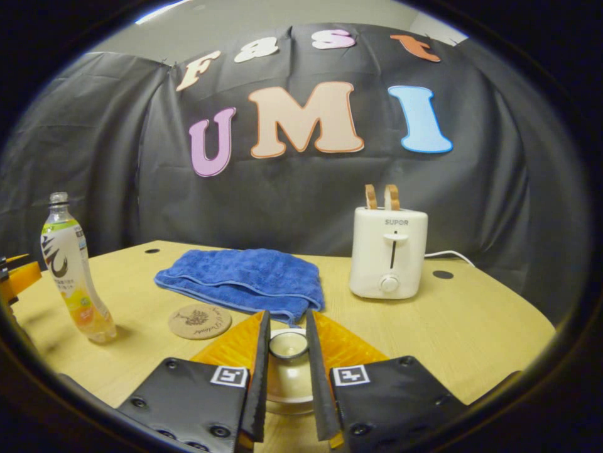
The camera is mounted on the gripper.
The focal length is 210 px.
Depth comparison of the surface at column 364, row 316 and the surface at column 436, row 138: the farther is the surface at column 436, row 138.
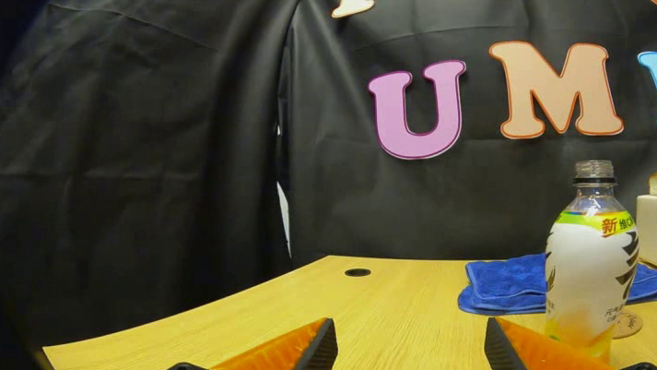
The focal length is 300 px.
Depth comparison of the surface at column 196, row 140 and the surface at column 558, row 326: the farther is the surface at column 196, row 140.
